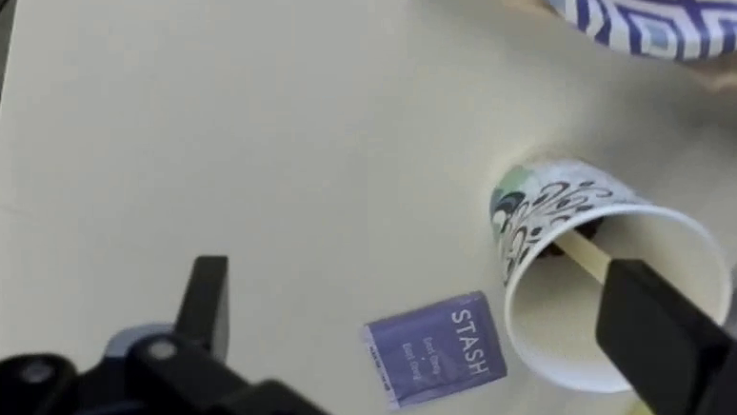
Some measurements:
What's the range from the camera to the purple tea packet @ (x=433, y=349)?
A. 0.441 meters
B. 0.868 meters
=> A.
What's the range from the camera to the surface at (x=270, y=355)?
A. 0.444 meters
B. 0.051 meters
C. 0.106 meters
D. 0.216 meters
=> A.
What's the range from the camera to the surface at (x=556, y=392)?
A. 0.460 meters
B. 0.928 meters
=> A.
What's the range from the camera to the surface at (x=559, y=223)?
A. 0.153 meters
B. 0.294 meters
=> B.
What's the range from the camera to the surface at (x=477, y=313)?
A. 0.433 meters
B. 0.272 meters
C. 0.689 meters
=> A.
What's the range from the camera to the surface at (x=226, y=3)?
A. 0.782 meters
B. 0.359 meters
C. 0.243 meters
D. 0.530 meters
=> B.
